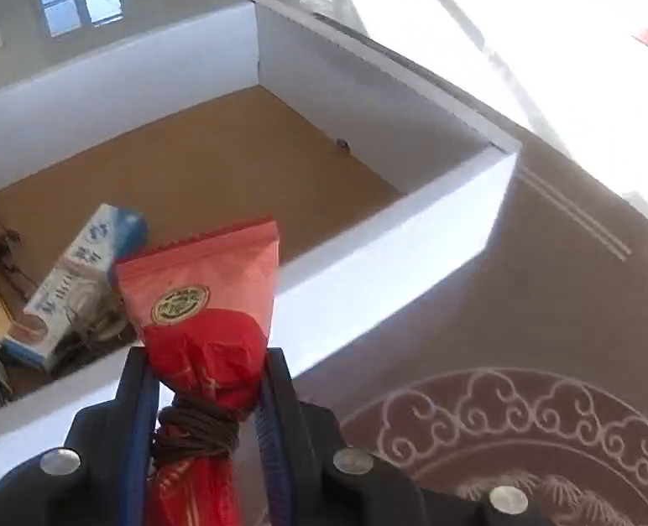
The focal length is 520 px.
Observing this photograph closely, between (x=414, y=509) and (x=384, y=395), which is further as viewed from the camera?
(x=384, y=395)

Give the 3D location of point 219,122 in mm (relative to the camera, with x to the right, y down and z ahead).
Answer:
(-102, -140, 497)

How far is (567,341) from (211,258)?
316 mm

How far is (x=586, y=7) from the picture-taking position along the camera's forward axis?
7.347 ft

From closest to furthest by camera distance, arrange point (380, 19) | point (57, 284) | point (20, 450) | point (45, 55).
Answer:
point (20, 450) → point (57, 284) → point (45, 55) → point (380, 19)

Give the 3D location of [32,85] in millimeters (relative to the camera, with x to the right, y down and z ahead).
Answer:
(-252, -159, 384)

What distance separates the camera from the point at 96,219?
37.8 cm

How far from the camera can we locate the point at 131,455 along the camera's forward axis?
81 mm

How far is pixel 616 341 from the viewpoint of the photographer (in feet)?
1.160

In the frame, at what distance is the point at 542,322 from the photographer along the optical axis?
363mm

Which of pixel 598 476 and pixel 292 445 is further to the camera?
pixel 598 476

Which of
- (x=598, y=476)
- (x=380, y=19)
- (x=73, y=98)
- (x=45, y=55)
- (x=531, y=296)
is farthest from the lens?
(x=380, y=19)

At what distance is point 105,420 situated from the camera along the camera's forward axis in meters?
0.088

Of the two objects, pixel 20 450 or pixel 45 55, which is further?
pixel 45 55

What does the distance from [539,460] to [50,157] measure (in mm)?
490

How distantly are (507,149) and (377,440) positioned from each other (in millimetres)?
202

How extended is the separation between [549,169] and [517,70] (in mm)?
1484

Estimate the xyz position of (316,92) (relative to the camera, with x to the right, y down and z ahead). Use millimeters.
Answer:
(-3, -158, 466)

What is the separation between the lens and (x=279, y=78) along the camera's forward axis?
1.646 feet

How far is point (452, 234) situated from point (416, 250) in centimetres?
3.4

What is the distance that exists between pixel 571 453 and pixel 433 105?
256 millimetres

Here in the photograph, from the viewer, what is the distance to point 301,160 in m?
0.462

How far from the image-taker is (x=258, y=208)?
0.423 metres
